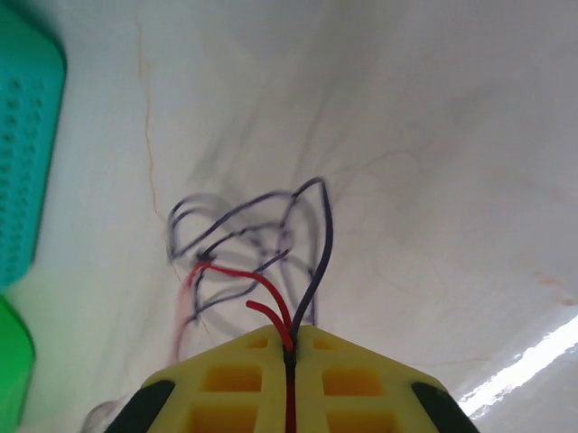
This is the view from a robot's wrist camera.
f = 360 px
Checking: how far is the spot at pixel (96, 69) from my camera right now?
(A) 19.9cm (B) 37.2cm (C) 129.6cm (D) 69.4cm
A

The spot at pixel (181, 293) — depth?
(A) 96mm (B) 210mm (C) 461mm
B

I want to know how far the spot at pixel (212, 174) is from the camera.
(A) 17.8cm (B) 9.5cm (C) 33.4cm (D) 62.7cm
A

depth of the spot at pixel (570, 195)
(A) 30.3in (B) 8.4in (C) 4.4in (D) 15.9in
C

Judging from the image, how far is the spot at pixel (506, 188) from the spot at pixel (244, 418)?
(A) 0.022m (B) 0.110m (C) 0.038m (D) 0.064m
B

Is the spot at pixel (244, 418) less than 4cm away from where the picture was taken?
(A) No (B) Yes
A

